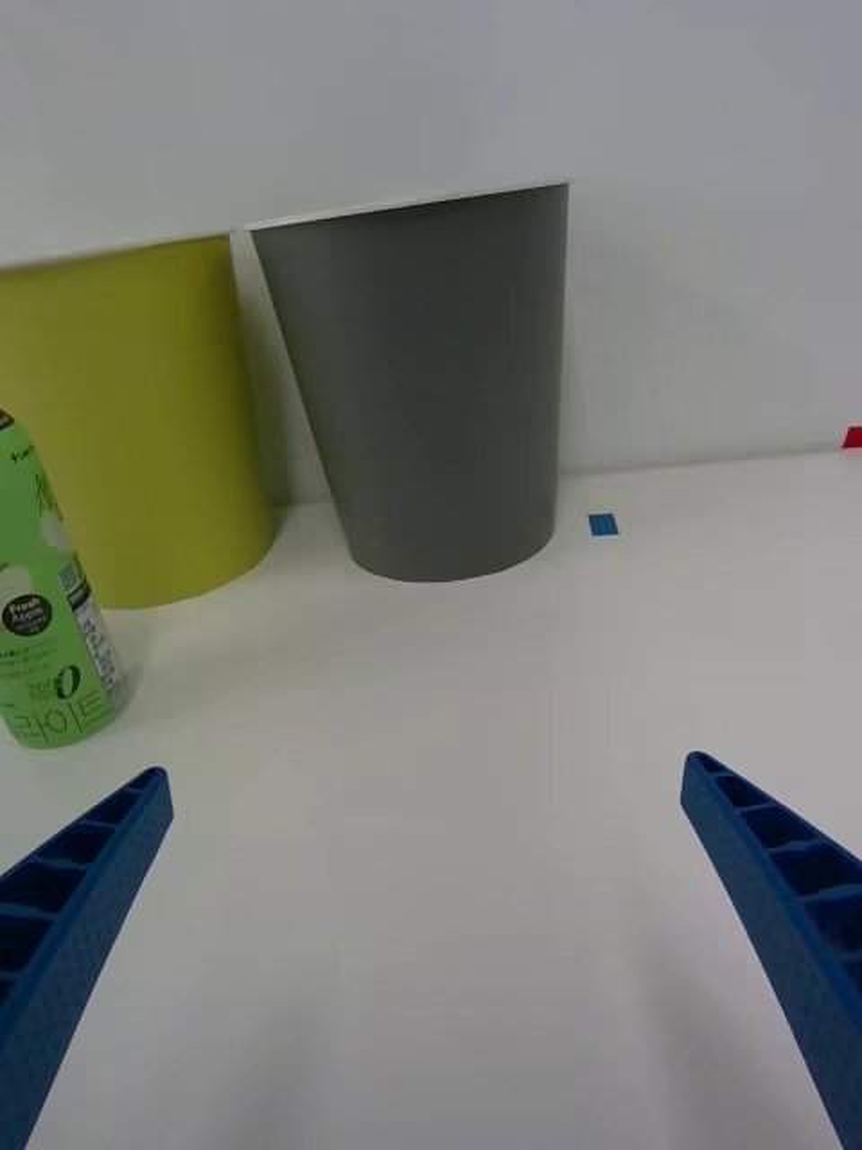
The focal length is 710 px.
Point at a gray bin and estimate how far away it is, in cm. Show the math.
Location: (439, 389)
Edges: (407, 204), (455, 580)
Size in pixels = √((455 − 407)² + (580 − 204)²) = 379 px
True size ≈ 22.8 cm
Depth = focal length × true size / size in pixels = 710 × 22.8 / 379 = 42.7 cm
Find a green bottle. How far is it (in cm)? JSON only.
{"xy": [45, 613], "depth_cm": 33.6}
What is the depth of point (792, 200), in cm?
50.9
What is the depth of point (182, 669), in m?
0.42
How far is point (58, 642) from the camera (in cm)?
34.3
